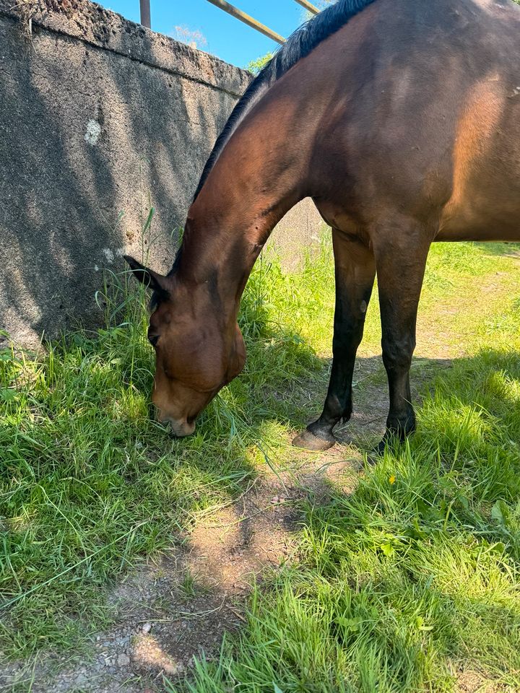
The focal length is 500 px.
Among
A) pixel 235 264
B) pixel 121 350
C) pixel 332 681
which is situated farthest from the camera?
pixel 121 350

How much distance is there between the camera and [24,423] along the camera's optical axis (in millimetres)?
2273

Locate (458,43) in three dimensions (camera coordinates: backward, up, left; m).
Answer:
(-2.11, 1.27, -0.84)

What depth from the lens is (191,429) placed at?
249 centimetres

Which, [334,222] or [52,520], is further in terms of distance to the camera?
[334,222]

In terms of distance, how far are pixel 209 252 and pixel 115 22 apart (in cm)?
167

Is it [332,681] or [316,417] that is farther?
[316,417]

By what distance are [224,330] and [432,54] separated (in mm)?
1451

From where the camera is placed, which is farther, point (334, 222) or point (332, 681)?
point (334, 222)

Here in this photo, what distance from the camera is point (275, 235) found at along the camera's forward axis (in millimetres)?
4957

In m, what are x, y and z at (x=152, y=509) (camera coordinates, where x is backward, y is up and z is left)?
(-2.10, -0.68, 0.45)

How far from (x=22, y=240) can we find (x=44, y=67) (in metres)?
0.88

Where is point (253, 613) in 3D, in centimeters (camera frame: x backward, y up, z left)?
(-160, -85, 2)

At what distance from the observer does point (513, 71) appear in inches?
83.2

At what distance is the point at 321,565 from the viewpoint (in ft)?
5.86

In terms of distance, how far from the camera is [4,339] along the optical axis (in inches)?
98.7

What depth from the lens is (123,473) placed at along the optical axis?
2240 mm

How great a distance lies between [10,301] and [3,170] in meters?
0.63

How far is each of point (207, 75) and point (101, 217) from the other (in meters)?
1.67

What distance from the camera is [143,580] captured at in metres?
1.82

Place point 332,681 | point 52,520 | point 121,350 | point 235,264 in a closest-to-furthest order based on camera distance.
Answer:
1. point 332,681
2. point 52,520
3. point 235,264
4. point 121,350

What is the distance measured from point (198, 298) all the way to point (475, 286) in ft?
16.0

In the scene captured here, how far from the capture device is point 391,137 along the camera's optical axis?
6.56ft
